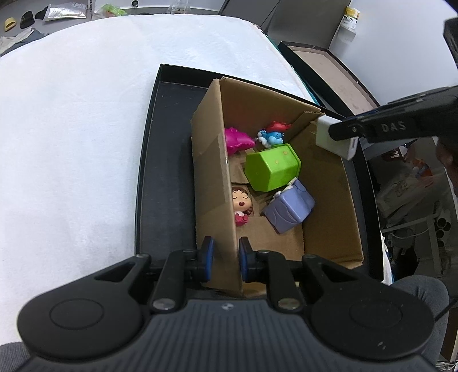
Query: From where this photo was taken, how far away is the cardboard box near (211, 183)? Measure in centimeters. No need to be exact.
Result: approximately 18 cm
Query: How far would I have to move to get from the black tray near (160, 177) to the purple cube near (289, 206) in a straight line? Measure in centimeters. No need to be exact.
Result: approximately 15 cm
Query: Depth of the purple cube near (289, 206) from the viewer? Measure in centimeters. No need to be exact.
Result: approximately 23 cm
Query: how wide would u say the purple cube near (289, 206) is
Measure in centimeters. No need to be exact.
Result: approximately 6 cm
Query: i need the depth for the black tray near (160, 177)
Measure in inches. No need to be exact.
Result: approximately 10 in
